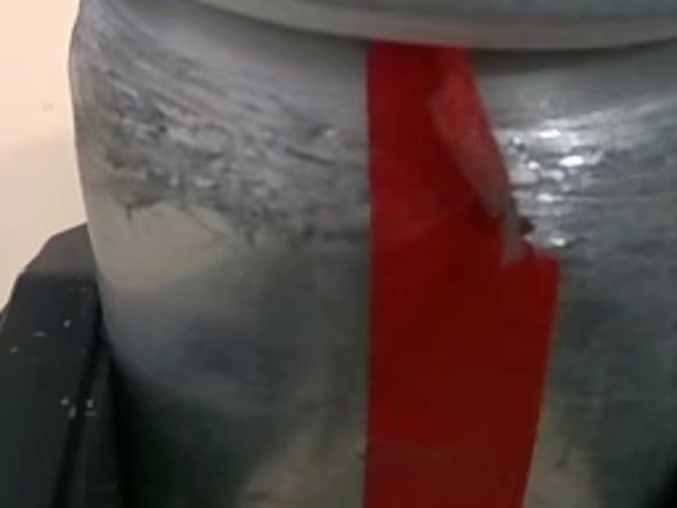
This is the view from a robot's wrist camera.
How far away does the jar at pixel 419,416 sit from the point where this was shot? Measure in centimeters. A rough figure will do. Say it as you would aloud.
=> six centimetres
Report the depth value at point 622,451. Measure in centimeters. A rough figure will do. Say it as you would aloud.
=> seven centimetres
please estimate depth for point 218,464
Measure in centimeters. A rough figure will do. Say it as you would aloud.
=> seven centimetres
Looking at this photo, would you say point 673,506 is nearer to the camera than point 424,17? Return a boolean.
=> false
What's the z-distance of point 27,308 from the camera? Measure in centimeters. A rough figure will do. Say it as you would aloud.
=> seven centimetres
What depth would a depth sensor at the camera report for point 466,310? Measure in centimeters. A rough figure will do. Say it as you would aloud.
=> six centimetres
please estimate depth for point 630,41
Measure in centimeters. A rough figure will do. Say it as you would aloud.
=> six centimetres
